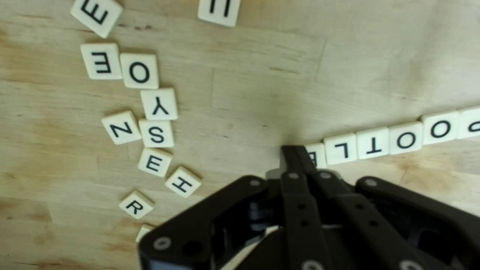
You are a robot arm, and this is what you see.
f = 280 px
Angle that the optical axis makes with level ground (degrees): 60 deg
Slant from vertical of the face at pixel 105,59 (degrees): 87 deg
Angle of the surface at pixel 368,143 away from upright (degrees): 89 deg
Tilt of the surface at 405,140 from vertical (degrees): 81 deg
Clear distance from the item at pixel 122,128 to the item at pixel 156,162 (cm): 0.8 cm
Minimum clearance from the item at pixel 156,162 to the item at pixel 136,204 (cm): 2.2 cm
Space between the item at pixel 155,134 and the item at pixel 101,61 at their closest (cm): 2.6 cm
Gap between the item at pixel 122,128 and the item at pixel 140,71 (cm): 1.6 cm
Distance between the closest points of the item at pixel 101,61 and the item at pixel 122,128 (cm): 2.0 cm
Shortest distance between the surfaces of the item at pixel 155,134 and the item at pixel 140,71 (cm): 2.0 cm
